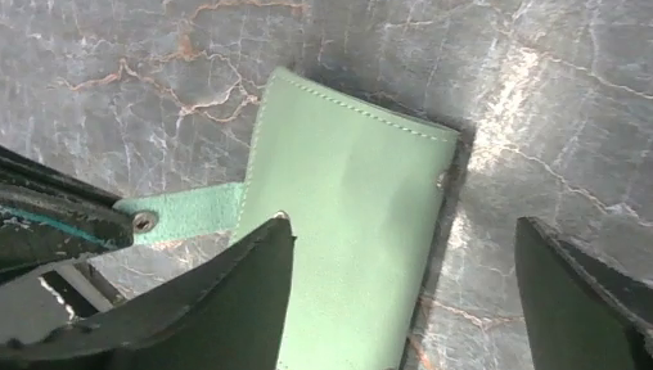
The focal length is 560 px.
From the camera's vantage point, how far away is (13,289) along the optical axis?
1.219 ft

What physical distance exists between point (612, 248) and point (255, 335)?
0.101m

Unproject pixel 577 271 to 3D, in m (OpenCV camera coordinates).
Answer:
(0.045, 0.016, 0.096)

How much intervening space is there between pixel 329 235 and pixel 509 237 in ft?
0.198

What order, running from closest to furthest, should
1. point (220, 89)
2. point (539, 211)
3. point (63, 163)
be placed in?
point (539, 211)
point (220, 89)
point (63, 163)

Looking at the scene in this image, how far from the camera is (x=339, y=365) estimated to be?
195 mm

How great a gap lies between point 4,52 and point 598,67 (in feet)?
1.094

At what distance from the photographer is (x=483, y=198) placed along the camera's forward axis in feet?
0.559

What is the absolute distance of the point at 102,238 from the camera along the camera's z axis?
0.202m

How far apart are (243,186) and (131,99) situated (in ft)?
0.305

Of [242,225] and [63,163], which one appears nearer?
[242,225]

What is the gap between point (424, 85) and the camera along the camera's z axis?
0.585 feet

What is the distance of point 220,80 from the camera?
23.8 centimetres

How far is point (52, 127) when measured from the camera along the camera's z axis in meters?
0.326

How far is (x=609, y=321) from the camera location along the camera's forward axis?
0.076m

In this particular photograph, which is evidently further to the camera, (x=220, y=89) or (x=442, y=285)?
(x=220, y=89)

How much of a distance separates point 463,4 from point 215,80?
0.116 meters

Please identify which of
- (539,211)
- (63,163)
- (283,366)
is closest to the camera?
(539,211)

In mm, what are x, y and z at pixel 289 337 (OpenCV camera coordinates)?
(-13, 55, 207)

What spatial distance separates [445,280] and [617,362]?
0.362 ft

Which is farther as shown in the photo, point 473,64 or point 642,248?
point 473,64

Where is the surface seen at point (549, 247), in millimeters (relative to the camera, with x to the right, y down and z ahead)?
(46, 13, 111)

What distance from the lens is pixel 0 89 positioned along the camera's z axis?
0.356m
